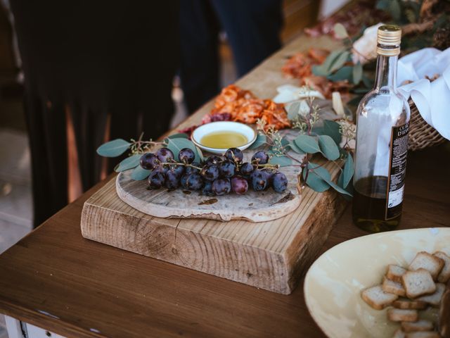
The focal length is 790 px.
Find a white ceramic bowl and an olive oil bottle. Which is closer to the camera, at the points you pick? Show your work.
White ceramic bowl: at (223, 128), depth ~ 130.9 cm
Olive oil bottle: at (382, 142), depth ~ 109.6 cm
Compare the depths: 109.6 < 130.9
Answer: olive oil bottle
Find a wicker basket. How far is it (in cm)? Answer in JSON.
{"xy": [421, 131], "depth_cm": 122.6}
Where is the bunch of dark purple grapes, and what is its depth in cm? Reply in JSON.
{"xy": [212, 172], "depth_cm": 108.6}
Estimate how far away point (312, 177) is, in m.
1.17
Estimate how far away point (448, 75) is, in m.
1.20
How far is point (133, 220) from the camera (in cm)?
112.3
